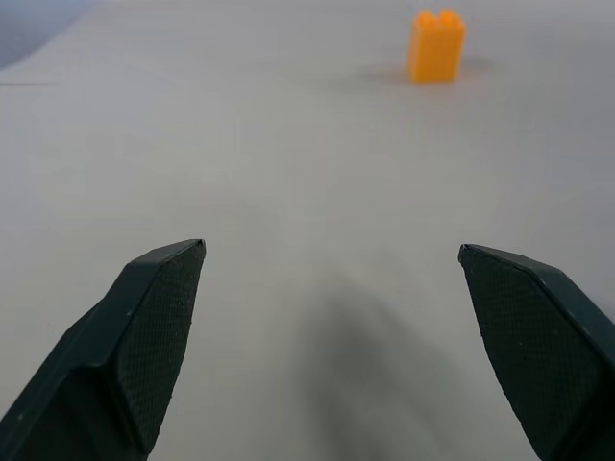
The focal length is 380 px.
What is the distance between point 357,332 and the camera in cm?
12.6

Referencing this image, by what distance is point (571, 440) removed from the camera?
0.061 meters

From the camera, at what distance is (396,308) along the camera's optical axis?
5.15 inches

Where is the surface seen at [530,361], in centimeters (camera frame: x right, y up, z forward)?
(4.3, -2.5, 7.2)

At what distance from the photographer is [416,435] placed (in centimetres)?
10.1

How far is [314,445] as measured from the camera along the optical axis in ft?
0.331

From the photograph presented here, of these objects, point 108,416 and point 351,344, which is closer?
point 108,416

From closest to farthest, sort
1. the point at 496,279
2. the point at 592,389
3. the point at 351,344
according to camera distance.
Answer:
the point at 592,389, the point at 496,279, the point at 351,344

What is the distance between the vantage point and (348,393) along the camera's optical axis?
112 millimetres

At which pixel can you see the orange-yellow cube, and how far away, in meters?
(436,46), 0.261 meters

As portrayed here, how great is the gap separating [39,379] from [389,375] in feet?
0.296

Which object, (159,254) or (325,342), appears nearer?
(159,254)

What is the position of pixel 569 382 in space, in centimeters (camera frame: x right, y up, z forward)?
(4.4, -2.5, 6.2)

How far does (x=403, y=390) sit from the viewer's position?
110 millimetres

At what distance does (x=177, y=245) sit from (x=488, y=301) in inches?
2.99

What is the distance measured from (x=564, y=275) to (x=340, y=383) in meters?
0.069

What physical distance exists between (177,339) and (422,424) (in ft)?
0.228

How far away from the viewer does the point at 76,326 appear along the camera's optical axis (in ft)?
0.204
